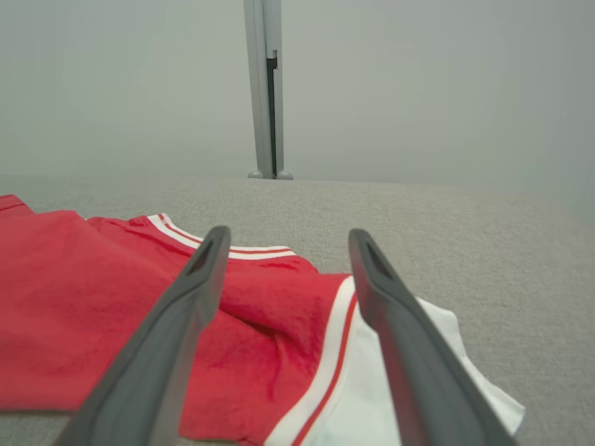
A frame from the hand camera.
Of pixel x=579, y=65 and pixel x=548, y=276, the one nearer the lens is pixel x=548, y=276.
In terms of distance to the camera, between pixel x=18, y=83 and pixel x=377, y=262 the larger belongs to pixel x=18, y=83.
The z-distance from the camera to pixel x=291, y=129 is 26.7 in.
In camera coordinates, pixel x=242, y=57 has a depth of 23.7 in.
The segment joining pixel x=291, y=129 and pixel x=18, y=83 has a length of 25.3 in.
